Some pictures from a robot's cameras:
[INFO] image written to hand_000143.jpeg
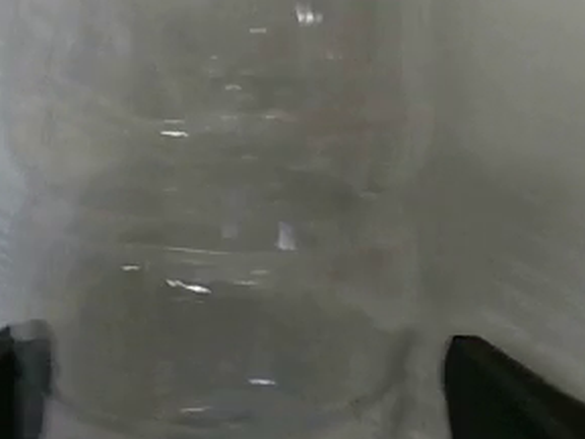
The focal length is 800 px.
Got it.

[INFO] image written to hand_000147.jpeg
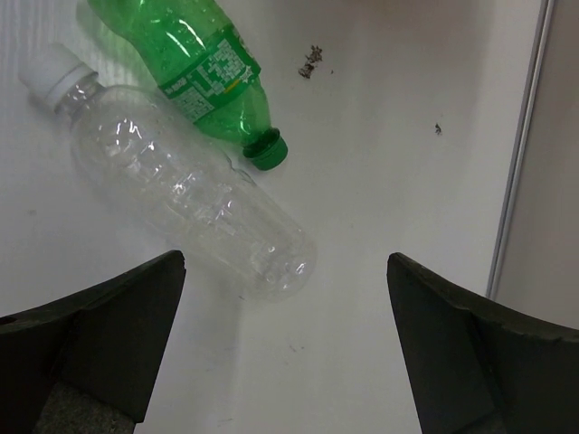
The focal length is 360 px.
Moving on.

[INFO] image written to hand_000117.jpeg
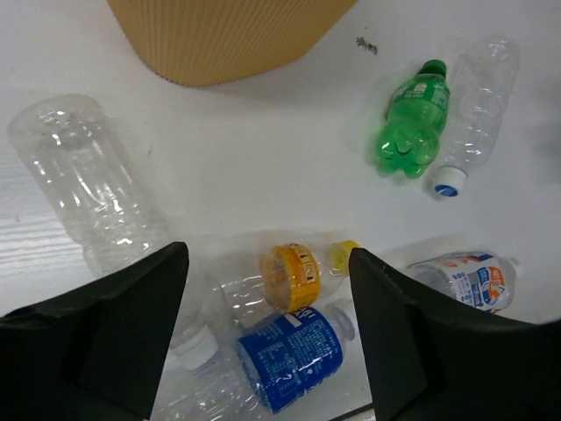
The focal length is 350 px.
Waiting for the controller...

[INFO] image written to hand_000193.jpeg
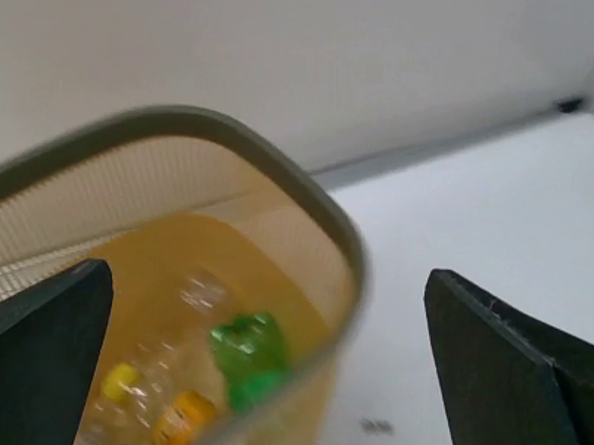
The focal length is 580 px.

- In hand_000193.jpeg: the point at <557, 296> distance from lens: 684mm
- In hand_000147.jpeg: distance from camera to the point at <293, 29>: 282mm
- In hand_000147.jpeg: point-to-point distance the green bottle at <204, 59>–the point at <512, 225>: 457mm
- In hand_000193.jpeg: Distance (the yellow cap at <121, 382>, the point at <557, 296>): 496mm
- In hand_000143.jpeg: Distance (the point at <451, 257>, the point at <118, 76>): 73mm
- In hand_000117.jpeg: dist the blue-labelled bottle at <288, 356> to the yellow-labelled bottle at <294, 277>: 59mm
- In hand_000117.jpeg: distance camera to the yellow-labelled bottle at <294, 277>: 270mm
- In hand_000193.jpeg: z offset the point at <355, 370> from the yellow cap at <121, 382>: 88mm
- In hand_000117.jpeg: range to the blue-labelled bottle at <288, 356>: 257mm
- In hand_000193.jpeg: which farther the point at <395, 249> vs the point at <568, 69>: the point at <568, 69>
